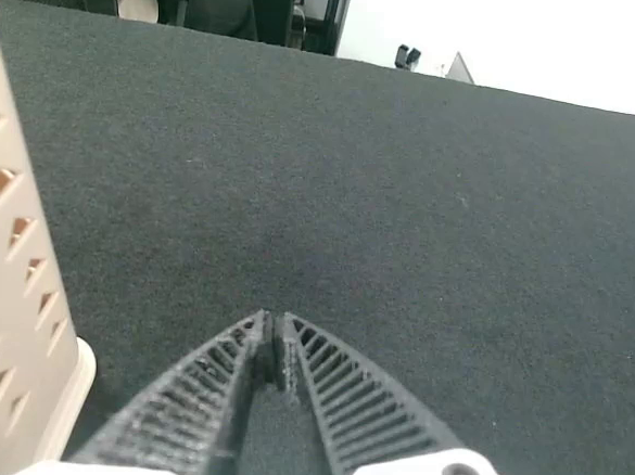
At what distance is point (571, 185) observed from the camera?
1.242ft

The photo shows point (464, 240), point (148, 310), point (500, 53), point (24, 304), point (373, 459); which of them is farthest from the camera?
point (500, 53)

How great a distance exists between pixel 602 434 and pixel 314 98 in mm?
292

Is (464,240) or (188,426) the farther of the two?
(464,240)

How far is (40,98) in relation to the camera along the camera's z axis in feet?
1.07

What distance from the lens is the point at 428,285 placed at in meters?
0.28

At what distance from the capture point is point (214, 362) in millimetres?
111

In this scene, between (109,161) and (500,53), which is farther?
(500,53)

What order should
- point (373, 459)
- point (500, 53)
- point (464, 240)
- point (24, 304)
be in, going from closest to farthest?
point (373, 459) < point (24, 304) < point (464, 240) < point (500, 53)

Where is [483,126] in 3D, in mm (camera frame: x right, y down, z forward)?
(138, -93, 414)

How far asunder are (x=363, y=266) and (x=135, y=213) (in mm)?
132

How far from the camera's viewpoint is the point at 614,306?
297mm

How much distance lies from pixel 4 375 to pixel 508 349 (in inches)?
8.85

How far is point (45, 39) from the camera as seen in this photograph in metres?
0.37

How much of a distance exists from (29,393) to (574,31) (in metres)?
1.29

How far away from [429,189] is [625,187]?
0.566 feet

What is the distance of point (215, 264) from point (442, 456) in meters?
0.19

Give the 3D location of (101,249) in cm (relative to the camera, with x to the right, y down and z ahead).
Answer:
(-11.2, 0.6, 25.4)

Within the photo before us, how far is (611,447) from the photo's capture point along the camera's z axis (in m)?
0.23

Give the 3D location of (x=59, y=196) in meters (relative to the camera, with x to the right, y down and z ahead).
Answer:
(-0.143, -0.023, 0.272)

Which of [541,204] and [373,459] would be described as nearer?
[373,459]

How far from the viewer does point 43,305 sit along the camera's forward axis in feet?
0.51

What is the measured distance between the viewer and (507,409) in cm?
23.6
